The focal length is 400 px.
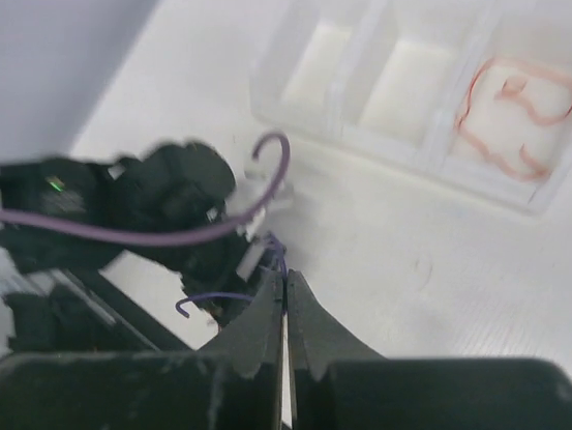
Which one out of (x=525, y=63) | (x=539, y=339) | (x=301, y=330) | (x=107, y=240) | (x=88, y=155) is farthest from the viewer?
(x=88, y=155)

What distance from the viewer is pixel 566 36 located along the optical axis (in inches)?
16.16

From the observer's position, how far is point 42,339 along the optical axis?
0.465 meters

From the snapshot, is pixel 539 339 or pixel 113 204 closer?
pixel 113 204

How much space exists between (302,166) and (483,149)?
0.222 metres

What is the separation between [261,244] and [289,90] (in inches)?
10.82

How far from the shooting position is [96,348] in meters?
0.558

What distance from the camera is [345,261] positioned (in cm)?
48.5

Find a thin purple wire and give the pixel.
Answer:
[279,254]

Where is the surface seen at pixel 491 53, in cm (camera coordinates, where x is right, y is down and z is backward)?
(23.8, -18.6, -46.4)

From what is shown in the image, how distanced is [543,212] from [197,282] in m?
0.371

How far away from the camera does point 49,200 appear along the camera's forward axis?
0.271 m

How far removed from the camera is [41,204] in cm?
26.9

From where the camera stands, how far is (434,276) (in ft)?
1.457

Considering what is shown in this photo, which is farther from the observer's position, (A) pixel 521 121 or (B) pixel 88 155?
(B) pixel 88 155

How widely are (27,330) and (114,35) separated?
0.562 m

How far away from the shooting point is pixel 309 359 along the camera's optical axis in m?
0.071

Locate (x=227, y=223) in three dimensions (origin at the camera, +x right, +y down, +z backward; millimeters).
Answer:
(-51, 7, -340)
